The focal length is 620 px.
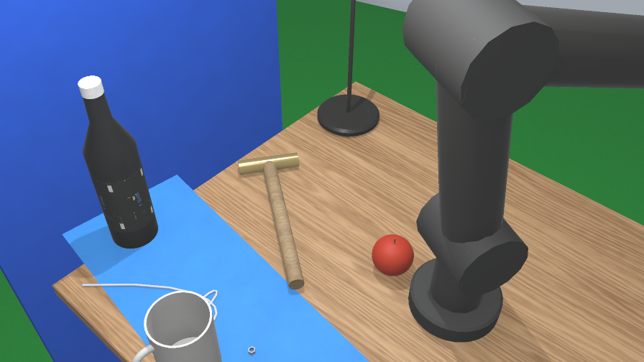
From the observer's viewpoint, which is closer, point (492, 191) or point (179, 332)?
point (492, 191)

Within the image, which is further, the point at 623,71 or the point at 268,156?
the point at 268,156

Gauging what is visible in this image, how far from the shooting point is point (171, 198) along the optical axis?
1.089m

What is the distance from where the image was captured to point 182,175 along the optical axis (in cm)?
145.0

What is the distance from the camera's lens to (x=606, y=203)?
234.6 centimetres

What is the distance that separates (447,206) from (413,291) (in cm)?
21.0

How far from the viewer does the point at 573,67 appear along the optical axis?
0.605 m

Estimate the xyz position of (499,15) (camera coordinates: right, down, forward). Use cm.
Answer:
(15.4, -14.4, 53.4)

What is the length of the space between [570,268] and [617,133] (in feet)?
6.279

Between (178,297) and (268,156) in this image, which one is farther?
(268,156)

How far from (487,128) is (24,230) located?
36.72 inches

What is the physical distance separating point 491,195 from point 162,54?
0.782 metres

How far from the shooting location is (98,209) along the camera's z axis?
4.251 feet

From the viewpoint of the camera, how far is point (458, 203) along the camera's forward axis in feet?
2.368

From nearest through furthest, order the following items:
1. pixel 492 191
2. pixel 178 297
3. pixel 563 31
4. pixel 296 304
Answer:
pixel 563 31 → pixel 492 191 → pixel 178 297 → pixel 296 304

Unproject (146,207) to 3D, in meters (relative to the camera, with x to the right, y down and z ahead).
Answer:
(-0.278, 0.043, 0.973)

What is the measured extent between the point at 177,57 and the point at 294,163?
1.166 feet

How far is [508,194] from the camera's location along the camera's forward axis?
110.3 centimetres

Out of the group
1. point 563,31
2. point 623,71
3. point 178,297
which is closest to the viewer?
point 563,31

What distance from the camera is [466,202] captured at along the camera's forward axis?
71.4 cm

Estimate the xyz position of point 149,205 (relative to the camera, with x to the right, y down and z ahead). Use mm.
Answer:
(-275, 40, 985)

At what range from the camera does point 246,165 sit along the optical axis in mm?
1118

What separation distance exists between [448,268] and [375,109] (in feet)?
1.721
